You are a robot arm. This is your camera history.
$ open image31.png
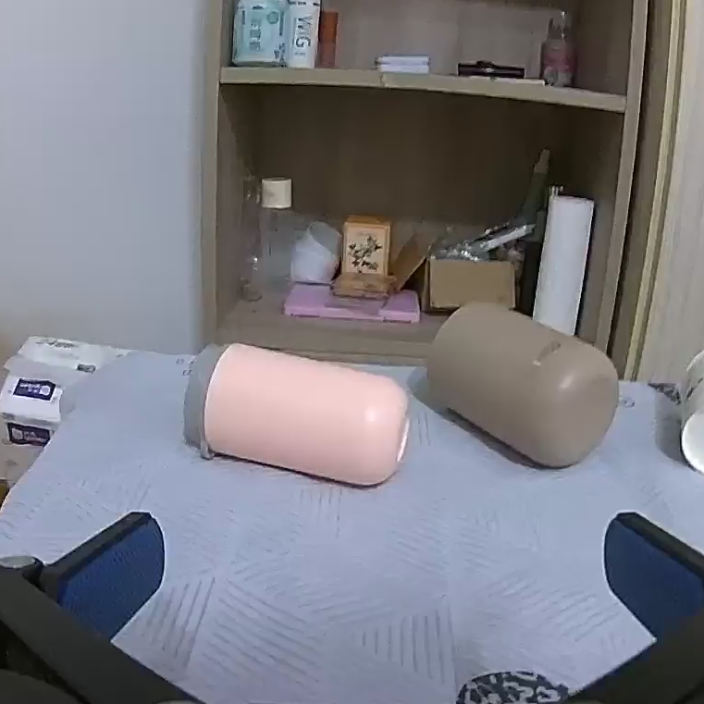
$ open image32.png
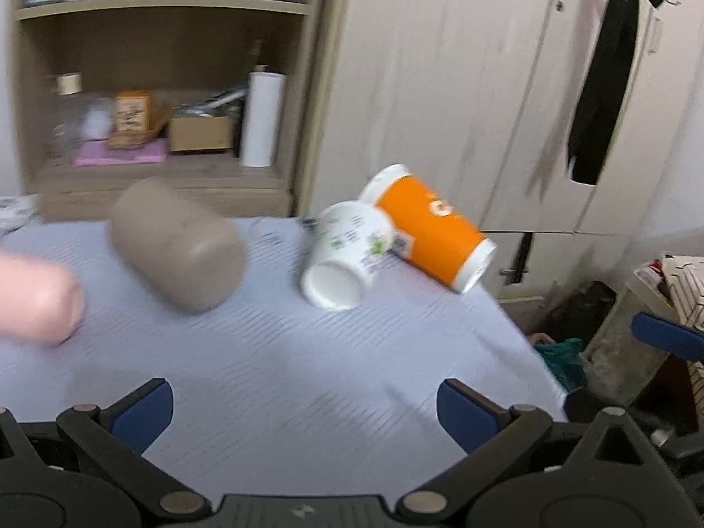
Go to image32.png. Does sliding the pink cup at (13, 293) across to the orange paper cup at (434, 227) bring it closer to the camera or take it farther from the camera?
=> Farther.
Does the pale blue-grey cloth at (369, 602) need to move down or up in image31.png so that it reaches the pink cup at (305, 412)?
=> Up.
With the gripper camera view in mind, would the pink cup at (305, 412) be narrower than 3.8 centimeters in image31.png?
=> No.
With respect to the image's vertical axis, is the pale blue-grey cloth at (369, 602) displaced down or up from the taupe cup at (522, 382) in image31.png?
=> Down.
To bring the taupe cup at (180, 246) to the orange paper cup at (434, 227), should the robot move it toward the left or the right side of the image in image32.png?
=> Right.
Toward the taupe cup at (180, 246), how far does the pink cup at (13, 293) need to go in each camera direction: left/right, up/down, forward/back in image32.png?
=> Right 11.0 centimeters, up 3.2 centimeters and forward 4.5 centimeters.
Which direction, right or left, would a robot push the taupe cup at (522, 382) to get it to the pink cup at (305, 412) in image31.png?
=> Left.
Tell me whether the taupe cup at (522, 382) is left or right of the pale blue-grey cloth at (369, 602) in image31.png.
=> Right.
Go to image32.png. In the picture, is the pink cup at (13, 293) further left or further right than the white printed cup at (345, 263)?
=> Left.
